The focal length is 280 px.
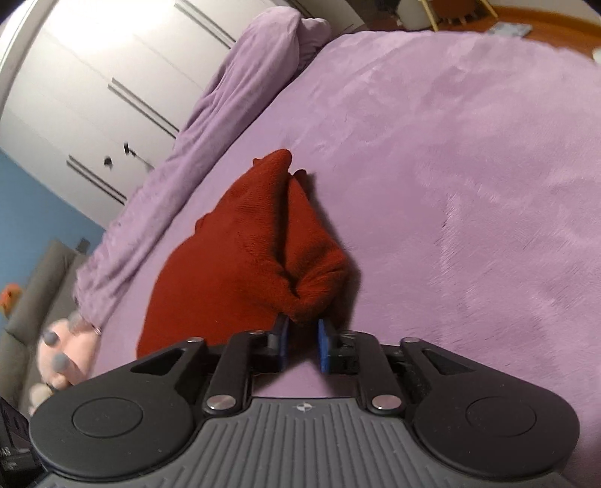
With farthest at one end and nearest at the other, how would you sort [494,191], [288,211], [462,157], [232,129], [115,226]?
[115,226] → [232,129] → [288,211] → [462,157] → [494,191]

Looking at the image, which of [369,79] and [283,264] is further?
[369,79]

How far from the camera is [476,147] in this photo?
0.455ft

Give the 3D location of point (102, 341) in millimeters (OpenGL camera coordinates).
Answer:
(-751, -313, -804)

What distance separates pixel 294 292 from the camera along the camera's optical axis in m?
0.150

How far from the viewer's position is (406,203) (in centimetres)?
16.2

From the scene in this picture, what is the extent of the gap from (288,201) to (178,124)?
2066 millimetres

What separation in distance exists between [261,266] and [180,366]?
9.4 centimetres

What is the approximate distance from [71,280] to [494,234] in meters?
2.124

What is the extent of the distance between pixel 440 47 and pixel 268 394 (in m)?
0.380

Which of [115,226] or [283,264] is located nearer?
[283,264]

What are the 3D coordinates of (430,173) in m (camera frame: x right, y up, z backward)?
(0.080, 0.052, -0.158)

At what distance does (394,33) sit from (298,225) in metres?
0.456

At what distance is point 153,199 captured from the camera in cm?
84.1

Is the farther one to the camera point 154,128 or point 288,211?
point 154,128

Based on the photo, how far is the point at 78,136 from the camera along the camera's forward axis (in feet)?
5.145

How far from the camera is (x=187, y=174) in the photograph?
679mm

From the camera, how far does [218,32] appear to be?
55.08 inches

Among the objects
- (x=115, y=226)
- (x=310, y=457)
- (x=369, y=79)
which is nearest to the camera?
(x=310, y=457)

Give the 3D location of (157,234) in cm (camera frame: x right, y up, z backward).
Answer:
(-43.0, 6.5, -73.8)

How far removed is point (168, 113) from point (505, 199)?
220.8cm

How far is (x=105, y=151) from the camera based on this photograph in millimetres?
1731

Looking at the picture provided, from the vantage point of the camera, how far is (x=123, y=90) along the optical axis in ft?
4.864
